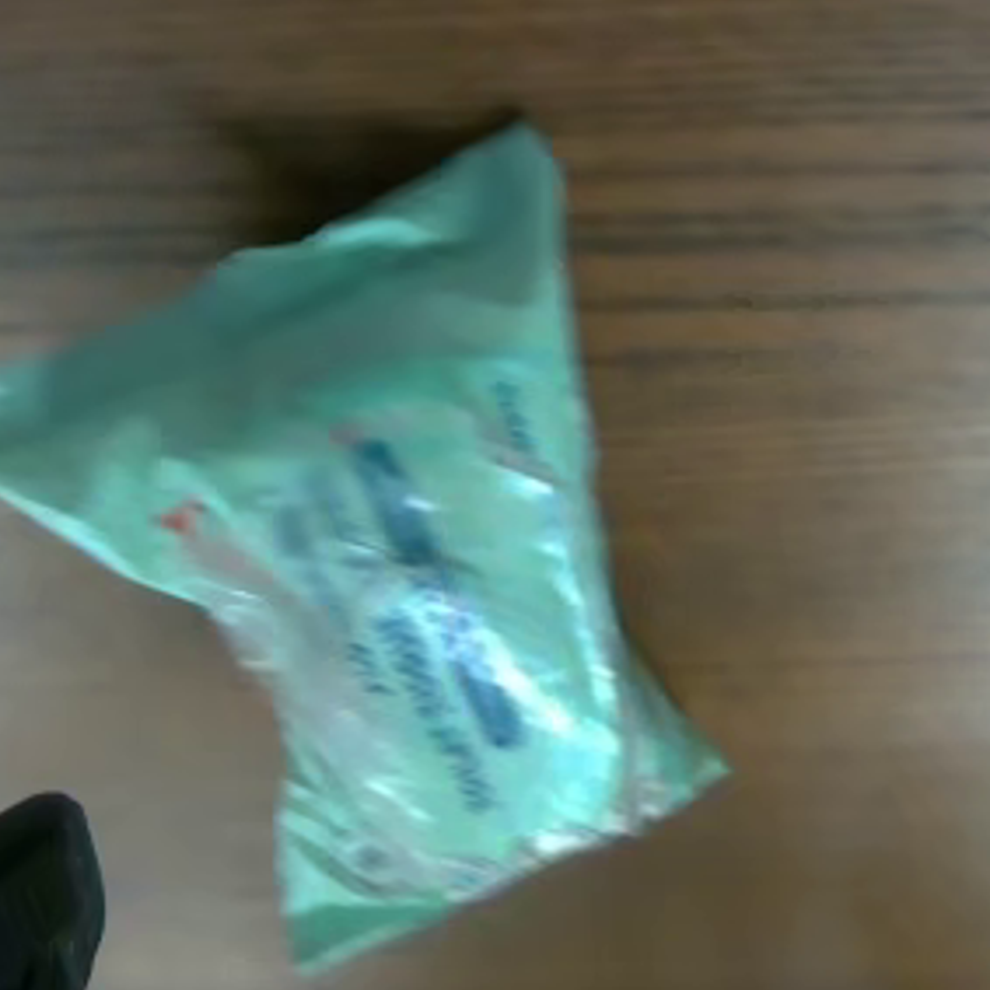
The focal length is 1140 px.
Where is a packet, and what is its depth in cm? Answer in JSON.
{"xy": [302, 449], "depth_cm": 13.5}
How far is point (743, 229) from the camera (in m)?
0.161
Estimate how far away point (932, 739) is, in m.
0.224
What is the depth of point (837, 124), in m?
0.152
